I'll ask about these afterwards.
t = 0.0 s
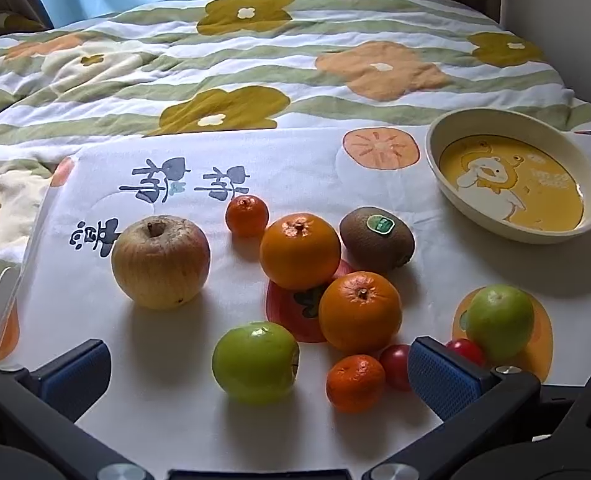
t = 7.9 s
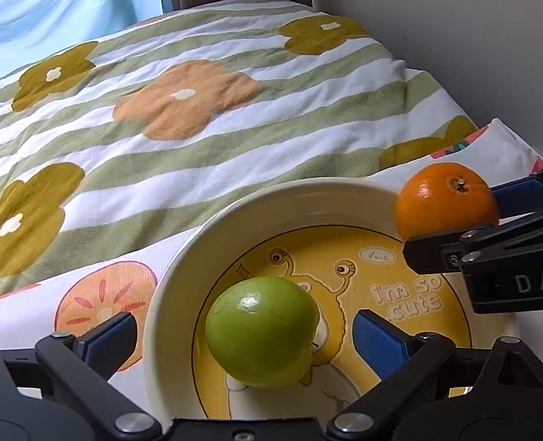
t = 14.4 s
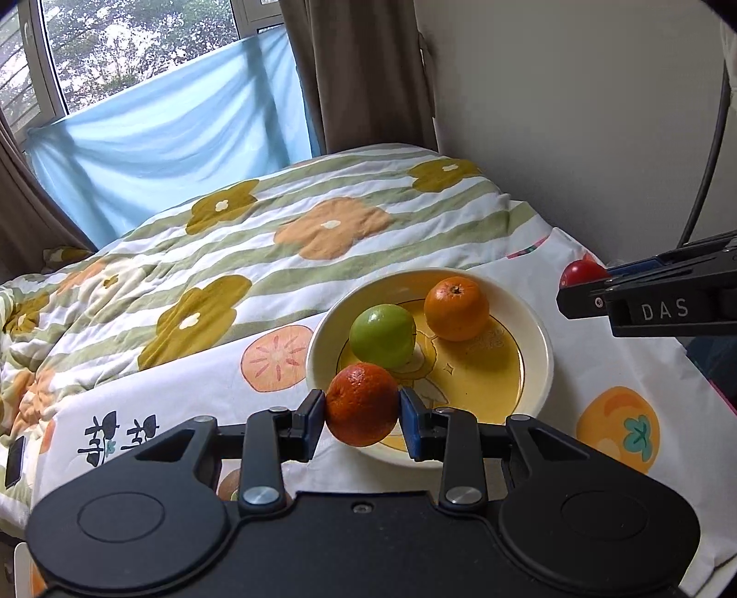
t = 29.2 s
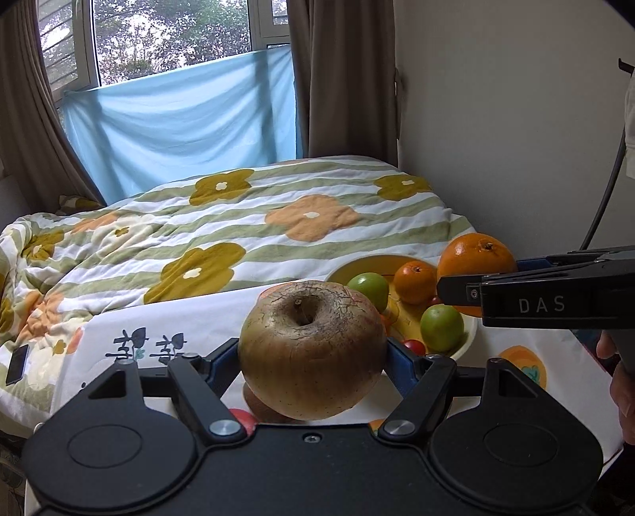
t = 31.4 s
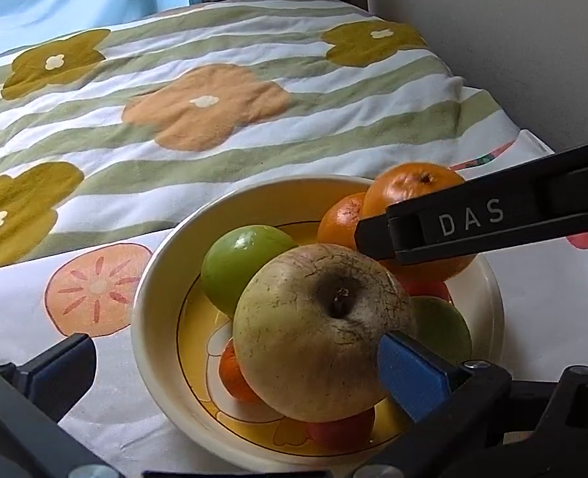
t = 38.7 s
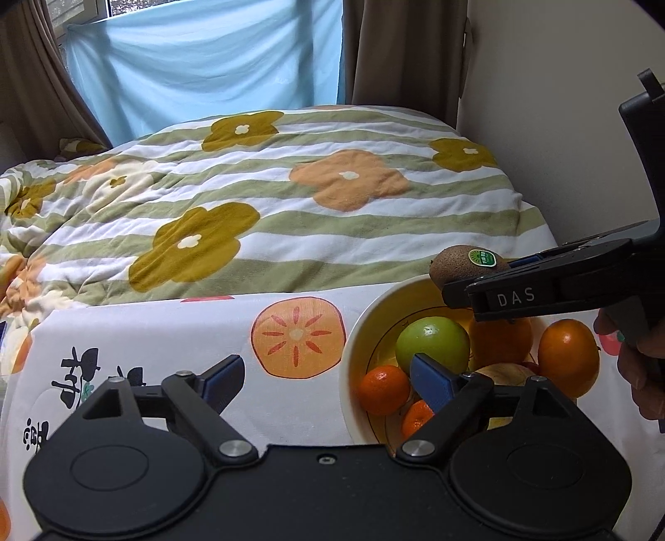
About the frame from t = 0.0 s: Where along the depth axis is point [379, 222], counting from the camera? I'd estimate 14.2 in.
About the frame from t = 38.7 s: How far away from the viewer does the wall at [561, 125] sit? The camera is 24.5 in from the wall at [561, 125].
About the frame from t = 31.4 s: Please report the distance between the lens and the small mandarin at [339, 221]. It's roughly 10.9 in from the lens.
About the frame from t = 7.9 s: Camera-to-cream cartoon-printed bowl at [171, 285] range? 7.8 in from the camera.
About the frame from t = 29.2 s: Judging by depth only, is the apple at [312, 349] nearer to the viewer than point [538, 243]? yes
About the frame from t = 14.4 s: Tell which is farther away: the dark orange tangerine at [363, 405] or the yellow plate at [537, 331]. I'd go with the yellow plate.
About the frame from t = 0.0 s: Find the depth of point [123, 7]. Its depth is about 59.3 in.
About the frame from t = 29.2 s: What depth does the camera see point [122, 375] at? I'd say 3.2 in.
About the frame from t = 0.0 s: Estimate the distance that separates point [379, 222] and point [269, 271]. Looks like 3.7 in.
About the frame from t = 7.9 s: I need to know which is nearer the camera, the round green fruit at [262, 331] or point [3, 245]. The round green fruit at [262, 331] is the nearer one.
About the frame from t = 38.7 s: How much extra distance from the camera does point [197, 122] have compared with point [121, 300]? 18.2 in, approximately.
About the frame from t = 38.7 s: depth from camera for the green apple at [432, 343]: It's about 8.0 in away.
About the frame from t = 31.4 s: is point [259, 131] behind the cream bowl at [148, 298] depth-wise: yes
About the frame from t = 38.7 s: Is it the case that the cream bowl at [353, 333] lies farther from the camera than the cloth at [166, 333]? no
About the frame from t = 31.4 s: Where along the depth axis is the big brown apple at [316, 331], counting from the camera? It's about 6.7 in away.
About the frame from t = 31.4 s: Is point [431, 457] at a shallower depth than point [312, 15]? yes
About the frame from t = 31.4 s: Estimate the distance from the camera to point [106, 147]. Roughly 28.7 in from the viewpoint.
